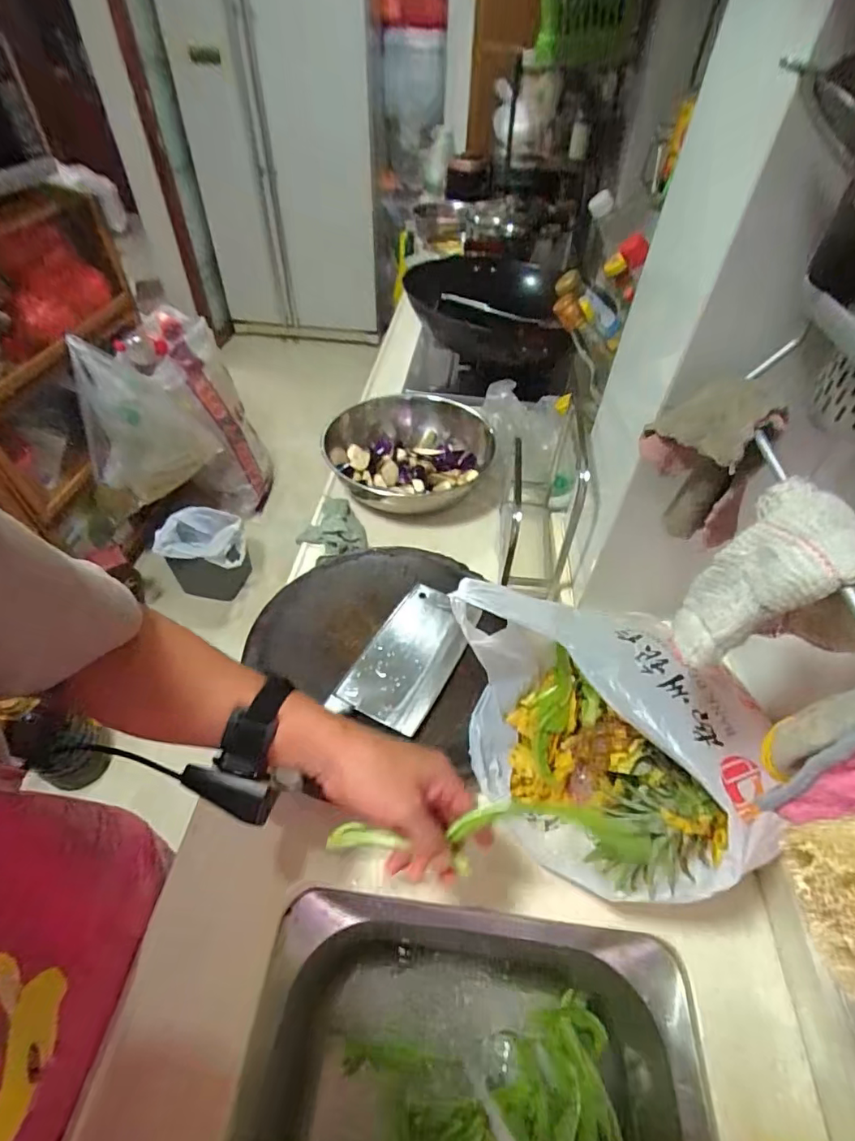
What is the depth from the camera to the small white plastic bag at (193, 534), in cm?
157.5
